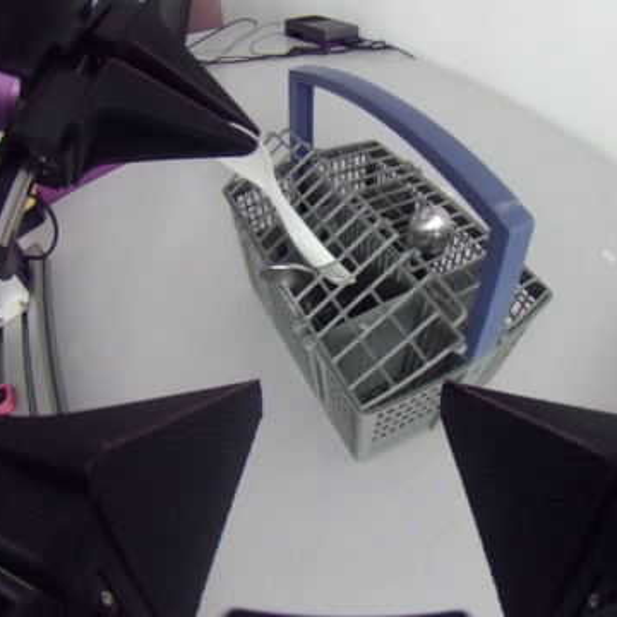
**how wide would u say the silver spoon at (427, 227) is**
3.0 centimetres wide.

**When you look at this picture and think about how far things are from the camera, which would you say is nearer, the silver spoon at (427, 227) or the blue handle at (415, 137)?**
It looks like the blue handle is nearer.

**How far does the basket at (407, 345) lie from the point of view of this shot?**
About 20.6 centimetres from the camera.

